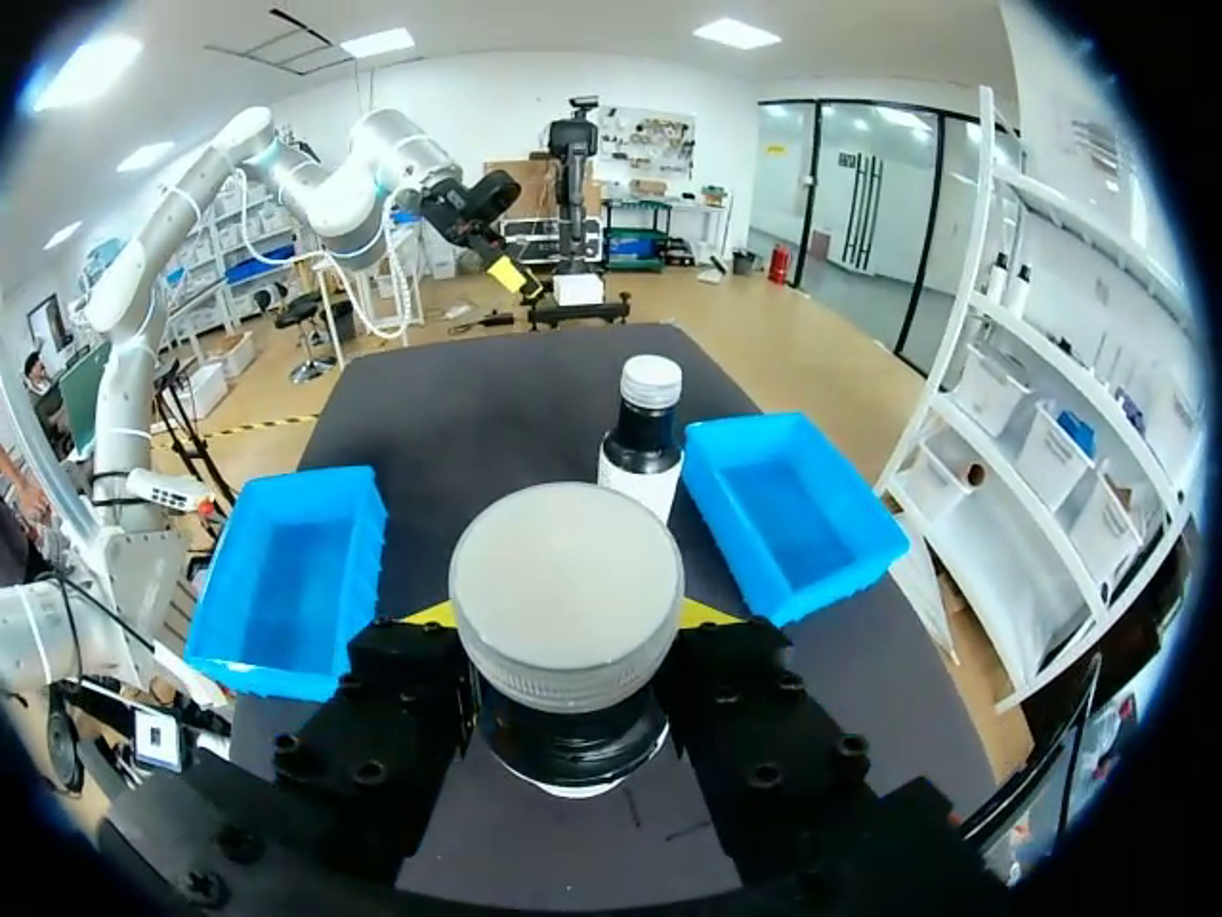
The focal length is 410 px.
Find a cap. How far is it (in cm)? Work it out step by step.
Pixel: (652, 383)
Edges: (621, 383), (680, 383)
Span in the image = 680 - 621 = 59 px
Real span ≈ 3.8 cm
Distance = focal length × real span / span in the image = 410 × 3.8 / 59 = 26.4 cm
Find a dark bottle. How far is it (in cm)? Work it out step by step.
Pixel: (642, 453)
Edges: (616, 427), (679, 443)
Span in the image = √((679 - 616)² + (443 - 427)²) = 65 px
Real span ≈ 4.8 cm
Distance = focal length × real span / span in the image = 410 × 4.8 / 65 = 30.3 cm
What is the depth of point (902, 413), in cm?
202.3
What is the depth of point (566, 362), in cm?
68.3
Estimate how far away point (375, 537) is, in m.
0.347
